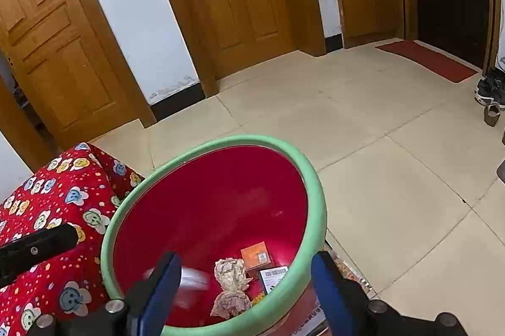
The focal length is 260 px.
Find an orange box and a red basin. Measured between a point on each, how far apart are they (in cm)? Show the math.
Orange box: at (256, 254), depth ≈ 42.5 cm
Red basin: at (318, 209), depth ≈ 20.7 cm
Offset across the image ≈ 10.1 cm
Depth offset = 42.5 - 20.7 = 21.8 cm
Total distance = sqrt(offset across the image^2 + depth offset^2) = sqrt(10.1^2 + 21.8^2) = 24.0 cm
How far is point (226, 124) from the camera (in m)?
1.341
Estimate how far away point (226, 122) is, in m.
1.348
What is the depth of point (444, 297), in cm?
51.9
